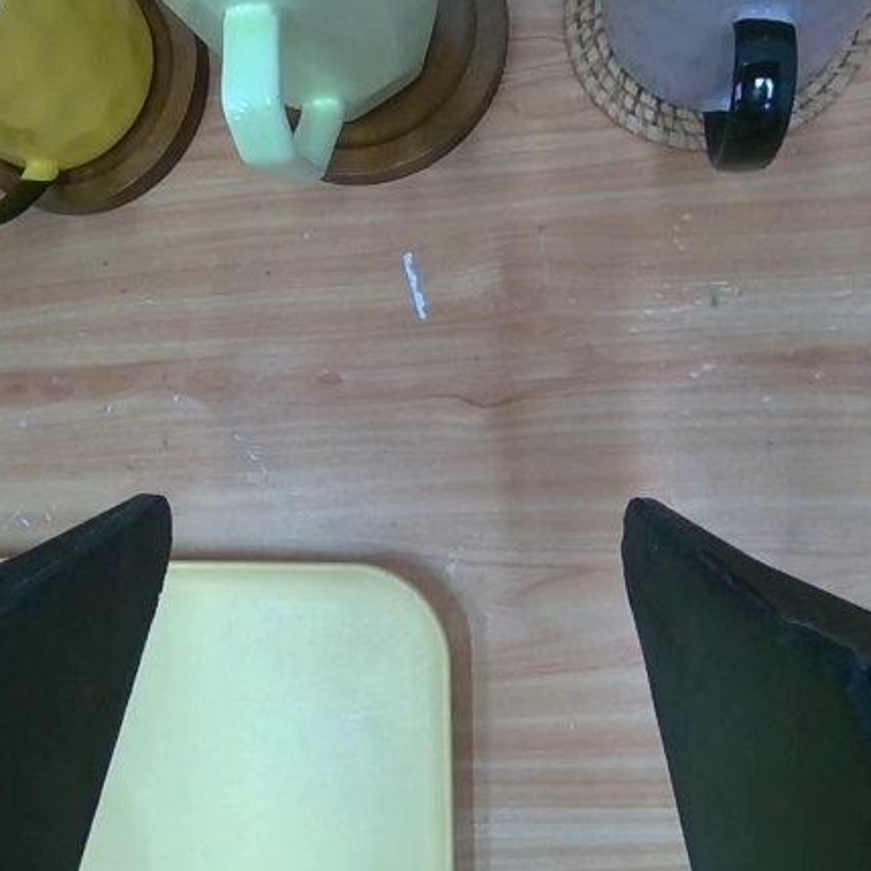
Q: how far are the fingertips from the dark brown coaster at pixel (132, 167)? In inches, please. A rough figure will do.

approximately 9 inches

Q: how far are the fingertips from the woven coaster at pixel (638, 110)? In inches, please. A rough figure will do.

approximately 8 inches

